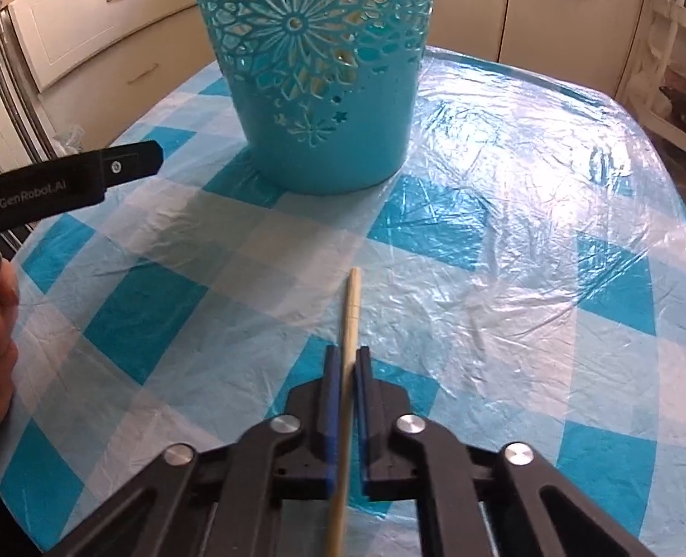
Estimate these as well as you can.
Would you say point (373, 241) is behind point (442, 325), depth-wise, from the camera's view? Answer in JSON. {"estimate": true}
Would you say point (365, 317) is behind point (340, 508), depth-wise, from the camera's view? Answer in JSON. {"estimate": true}
Would you say point (547, 155) is behind point (77, 374), depth-wise, from the camera's view? Answer in JSON. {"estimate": true}
Q: distance between point (373, 241) and point (340, 508)? (in meters) Answer in JSON. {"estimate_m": 0.119}
Estimate the distance that separates point (547, 155) and point (163, 94). (in meters) Answer in JSON. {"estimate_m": 1.348}
At what distance from the camera does point (163, 94) appear? (in meters) Answer in JSON. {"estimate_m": 1.055}
